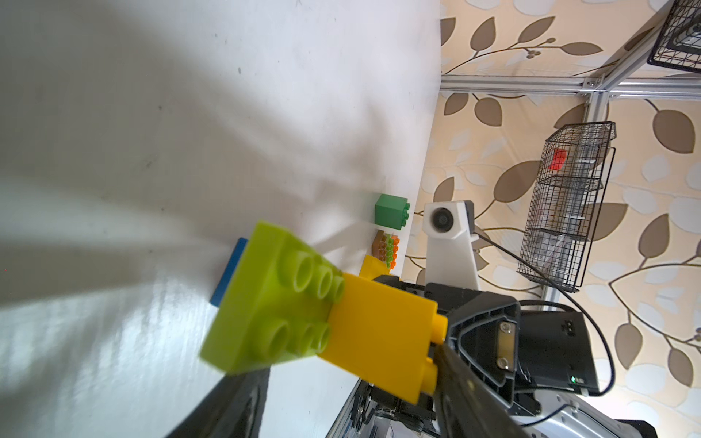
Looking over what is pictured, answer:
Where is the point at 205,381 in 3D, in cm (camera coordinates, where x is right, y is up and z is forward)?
(-7.1, -7.5, 11.9)

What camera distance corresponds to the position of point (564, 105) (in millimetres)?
693

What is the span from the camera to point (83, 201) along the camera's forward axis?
6.6 cm

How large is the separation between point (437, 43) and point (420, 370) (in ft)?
2.087

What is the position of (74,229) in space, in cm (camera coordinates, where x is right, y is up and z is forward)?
(-7.5, -0.3, 6.6)

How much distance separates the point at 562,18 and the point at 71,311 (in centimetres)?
78.2

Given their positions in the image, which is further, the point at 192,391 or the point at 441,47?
the point at 441,47

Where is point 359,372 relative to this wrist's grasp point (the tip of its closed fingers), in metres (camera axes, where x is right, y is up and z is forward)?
(0.003, 0.002, -0.012)

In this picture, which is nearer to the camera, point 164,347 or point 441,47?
point 164,347

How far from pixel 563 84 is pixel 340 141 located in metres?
0.811

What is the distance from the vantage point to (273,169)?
13.3 cm

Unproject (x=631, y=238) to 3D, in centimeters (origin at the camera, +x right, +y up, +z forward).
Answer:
(73.6, -5.0, 63.6)

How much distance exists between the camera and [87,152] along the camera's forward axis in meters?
0.065

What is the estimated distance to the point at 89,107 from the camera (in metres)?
0.064

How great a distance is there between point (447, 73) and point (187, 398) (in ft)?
2.934

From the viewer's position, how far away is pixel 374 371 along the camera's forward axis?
0.269 feet

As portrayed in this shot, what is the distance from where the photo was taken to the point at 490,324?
0.173 meters

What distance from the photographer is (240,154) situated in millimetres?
111

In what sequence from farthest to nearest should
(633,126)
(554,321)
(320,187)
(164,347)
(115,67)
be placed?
(633,126) > (554,321) > (320,187) > (164,347) > (115,67)

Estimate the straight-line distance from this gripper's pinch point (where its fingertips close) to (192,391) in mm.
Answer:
80

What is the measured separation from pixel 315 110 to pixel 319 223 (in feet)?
0.259

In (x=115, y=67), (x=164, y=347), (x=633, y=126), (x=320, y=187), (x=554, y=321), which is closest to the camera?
(x=115, y=67)

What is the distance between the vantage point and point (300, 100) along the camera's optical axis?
142 millimetres

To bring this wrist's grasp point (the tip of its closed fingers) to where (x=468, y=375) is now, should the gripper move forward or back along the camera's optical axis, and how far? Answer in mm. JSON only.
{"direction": "back", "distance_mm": 20}

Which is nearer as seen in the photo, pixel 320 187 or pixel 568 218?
pixel 320 187

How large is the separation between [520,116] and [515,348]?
78.1 centimetres

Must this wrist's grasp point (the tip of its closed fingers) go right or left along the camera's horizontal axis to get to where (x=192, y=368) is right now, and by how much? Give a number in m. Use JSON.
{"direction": "left", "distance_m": 0.072}
